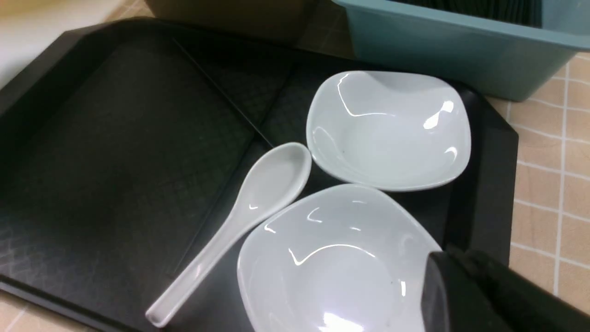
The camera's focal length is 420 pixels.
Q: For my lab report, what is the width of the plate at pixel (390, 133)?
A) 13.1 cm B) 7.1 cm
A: A
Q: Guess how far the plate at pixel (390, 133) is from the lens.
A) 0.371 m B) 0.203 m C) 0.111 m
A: A
